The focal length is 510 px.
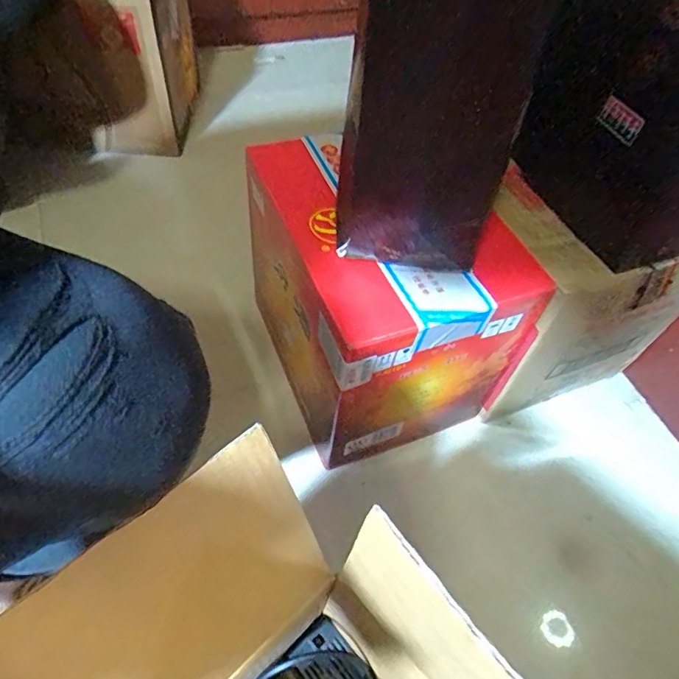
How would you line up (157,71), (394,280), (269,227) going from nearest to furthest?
(394,280) → (269,227) → (157,71)

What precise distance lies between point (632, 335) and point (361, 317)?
0.413 metres

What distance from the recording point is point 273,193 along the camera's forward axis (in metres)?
0.570

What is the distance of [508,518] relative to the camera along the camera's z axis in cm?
67.1

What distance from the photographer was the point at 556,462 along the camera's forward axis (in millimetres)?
723

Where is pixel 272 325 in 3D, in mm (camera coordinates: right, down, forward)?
(-99, -21, 755)

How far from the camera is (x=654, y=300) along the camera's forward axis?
608 millimetres

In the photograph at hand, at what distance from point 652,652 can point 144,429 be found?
0.647 m

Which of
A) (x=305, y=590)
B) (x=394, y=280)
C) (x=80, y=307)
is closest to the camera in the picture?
(x=80, y=307)

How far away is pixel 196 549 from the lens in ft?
0.891

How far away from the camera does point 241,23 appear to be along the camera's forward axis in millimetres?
1206

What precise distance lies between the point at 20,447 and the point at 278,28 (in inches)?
52.41

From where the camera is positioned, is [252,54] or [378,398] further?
[252,54]

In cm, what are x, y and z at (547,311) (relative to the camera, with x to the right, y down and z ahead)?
(23.1, -3.1, 56.2)

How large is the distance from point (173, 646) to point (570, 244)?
53.4 cm

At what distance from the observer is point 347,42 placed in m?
1.207

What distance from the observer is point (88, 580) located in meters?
0.239

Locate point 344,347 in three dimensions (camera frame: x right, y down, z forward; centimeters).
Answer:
(0.4, 0.7, 47.2)

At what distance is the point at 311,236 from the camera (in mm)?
544

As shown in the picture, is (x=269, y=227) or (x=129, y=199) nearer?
(x=269, y=227)

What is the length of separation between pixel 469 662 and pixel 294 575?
124 millimetres

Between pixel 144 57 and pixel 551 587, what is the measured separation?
1.012 meters

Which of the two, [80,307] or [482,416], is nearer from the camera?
[80,307]
